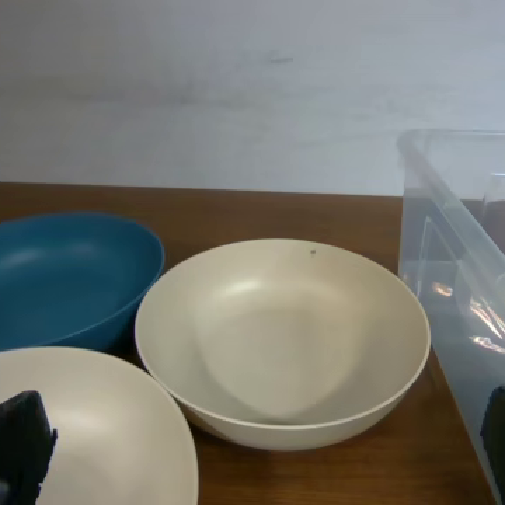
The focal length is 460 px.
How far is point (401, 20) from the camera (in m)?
0.517
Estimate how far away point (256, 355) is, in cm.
35.2
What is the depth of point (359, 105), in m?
0.569
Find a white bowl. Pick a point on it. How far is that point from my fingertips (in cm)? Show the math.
Where the fingertips would meet: at (267, 414), depth ≈ 9.5 cm
White bowl: at (285, 327), depth ≈ 38.0 cm
Ahead = object depth - fingertip depth = 38.0 - 9.5 = 28.5 cm
Right of the fingertips ≈ 1.2 cm
Down from the fingertips ≈ 2.8 cm
Total distance = √(ahead² + right² + down²) = √(28.5² + 1.2² + 2.8²) = 28.7 cm
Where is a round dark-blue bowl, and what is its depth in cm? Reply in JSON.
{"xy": [38, 282], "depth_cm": 43.0}
